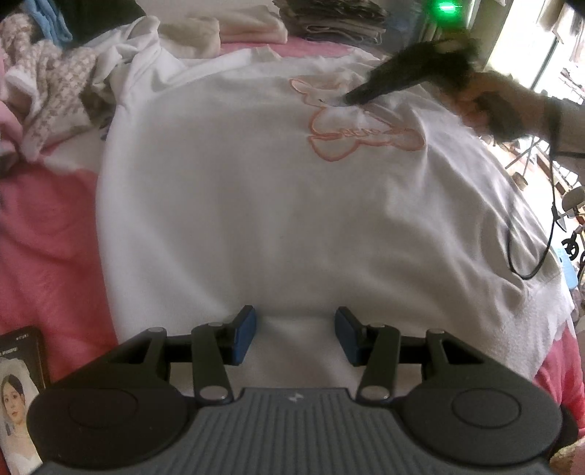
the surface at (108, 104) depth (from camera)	9.4 inches.
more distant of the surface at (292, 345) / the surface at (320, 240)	The surface at (320, 240).
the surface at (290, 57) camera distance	15.9 inches.
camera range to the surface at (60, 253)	5.7 inches.
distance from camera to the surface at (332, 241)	7.5 inches.
